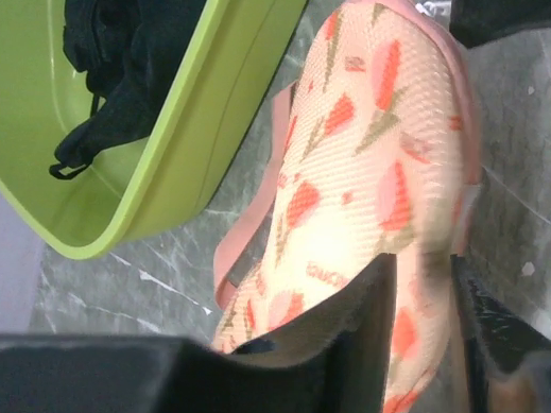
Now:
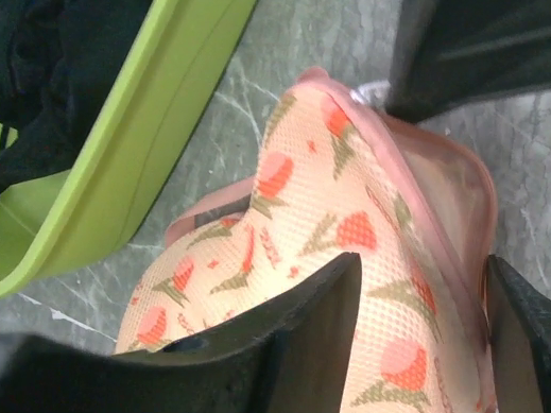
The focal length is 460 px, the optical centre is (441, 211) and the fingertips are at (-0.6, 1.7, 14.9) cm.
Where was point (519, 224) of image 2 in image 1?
out of view
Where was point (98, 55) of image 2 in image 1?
[173, 17]
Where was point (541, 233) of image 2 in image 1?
out of view
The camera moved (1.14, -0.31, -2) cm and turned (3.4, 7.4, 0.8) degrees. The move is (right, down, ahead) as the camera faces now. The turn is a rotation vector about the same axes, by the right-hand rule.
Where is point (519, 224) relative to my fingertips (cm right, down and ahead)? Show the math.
Same point in image 1: out of view, so can't triangulate
Depth by eye ≈ 26.2 cm
Right of the camera = (x − centre x) × depth / focal length = (519 − 441) × 26.2 / 460 = 4.4 cm
Down from the camera = (y − centre y) × depth / focal length = (224 − 211) × 26.2 / 460 = 0.7 cm
From the fingertips = (right, down, depth) − fingertips = (4.4, 0.7, 26.2) − (-0.6, 1.7, 14.9) = (5.0, -1.0, 11.3) cm
Between the fingers? no
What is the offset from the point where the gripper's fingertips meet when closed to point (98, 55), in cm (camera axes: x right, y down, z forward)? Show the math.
Same point in image 1: (173, 17)
Lens distortion: small
Corrected for the turn = (173, 17) rotated by (-3.4, -7.4, -0.8) degrees = (92, 37)
Disparity in y = 37 − 55 = -18 px
Pixels from centre = 37 − 211 = -174 px
Depth = (focal length × move down − pixels from centre × move ahead) / disparity = (460 × (-0.31) − (-174) × (-2)) / (-18) = (-142.6 − 348) / (-18) = -490.6 / (-18) = 27.3 cm
Right of the camera ≈ -20.7 cm
Down from the camera ≈ -9.4 cm
From the fingertips = (right, down, depth) − fingertips = (-20.7, -9.4, 27.3) − (-0.6, 1.7, 14.9) = (-20.1, -11.1, 12.4) cm
Between the fingers? no
